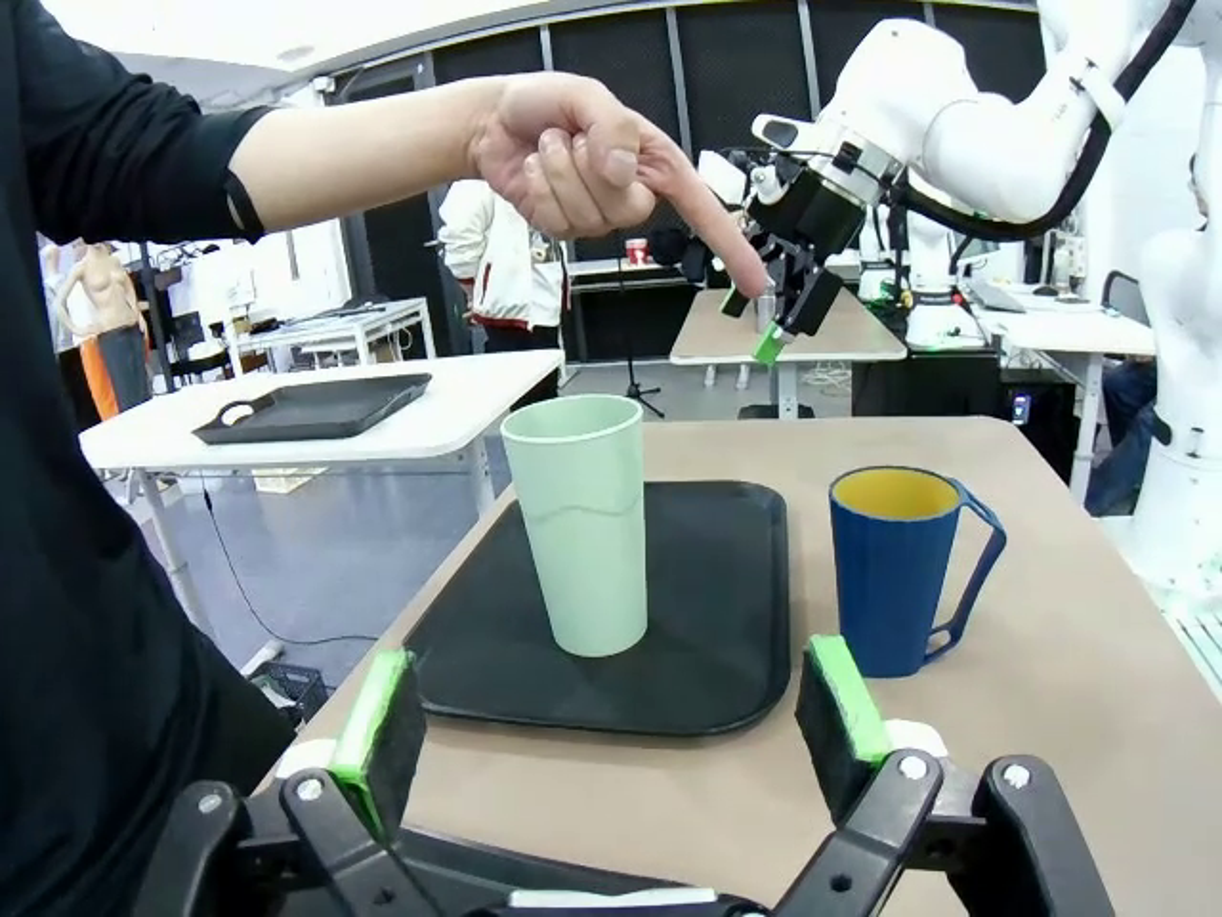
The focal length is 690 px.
Cutting the photo along a vertical line between the pale green tumbler and the blue mug, which half, left or right, would the blue mug end up in?
a: left
b: right

b

In a horizontally flipped copy of this photo, is the pale green tumbler to the left or right of the blue mug?
a: right
b: left

a

The tray @ (x=340, y=409) lands on which side, right or left, if the image is flipped top-to-bottom?
a: right
b: left

b

